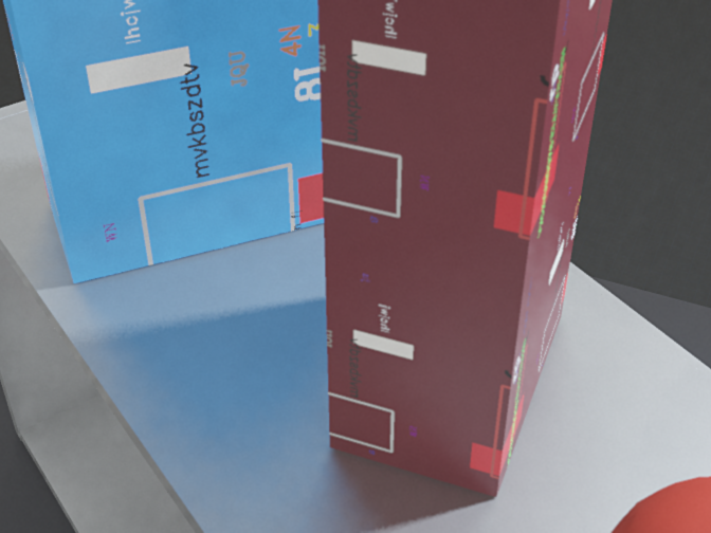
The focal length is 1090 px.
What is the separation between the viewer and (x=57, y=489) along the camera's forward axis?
2.097 feet

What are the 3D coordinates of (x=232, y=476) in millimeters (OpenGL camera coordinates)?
(-42, -72, -376)

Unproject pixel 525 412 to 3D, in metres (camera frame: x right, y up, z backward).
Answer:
(0.061, -0.052, -0.392)

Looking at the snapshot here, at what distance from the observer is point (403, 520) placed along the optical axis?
36.2 cm

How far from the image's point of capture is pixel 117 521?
2.038 ft

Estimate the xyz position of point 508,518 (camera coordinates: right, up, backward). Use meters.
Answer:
(0.051, -0.083, -0.362)

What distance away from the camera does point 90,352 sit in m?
0.422

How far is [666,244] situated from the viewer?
5.895 feet

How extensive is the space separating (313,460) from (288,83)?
0.491ft

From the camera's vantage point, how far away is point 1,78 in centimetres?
221.3

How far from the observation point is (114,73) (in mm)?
401

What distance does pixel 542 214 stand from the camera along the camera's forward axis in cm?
30.9

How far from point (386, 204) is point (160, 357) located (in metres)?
0.150

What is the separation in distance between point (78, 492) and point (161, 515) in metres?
0.053

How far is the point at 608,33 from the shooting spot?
2349mm
